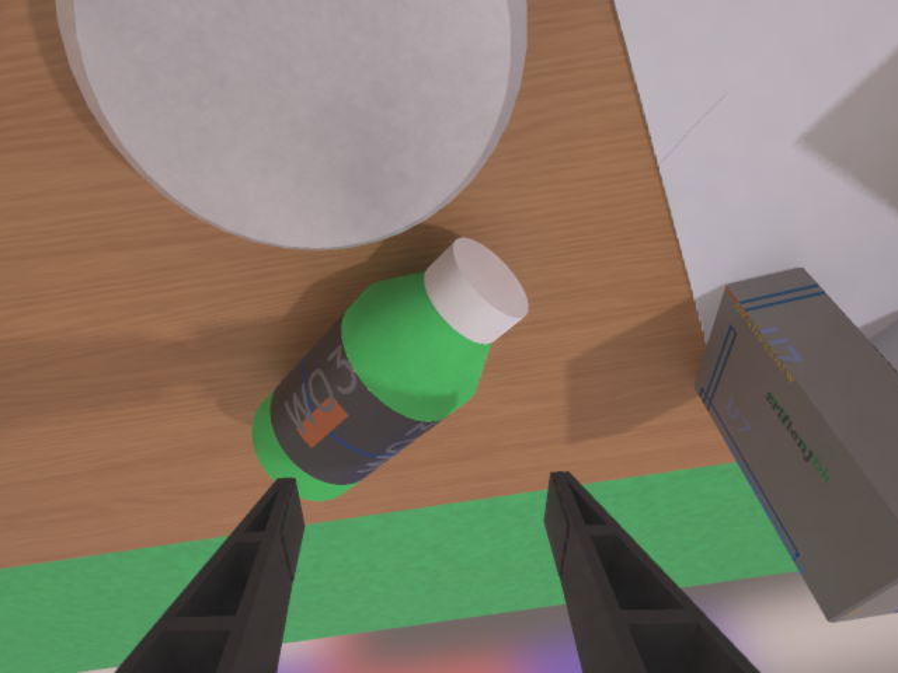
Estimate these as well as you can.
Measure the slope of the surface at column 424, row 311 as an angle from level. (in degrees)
64°
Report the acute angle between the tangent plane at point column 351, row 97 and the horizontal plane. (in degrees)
0°
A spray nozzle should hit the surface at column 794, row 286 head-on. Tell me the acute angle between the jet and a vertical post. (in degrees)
90°
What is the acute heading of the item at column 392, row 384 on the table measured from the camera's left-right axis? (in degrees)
49°
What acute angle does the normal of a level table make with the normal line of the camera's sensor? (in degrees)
50°
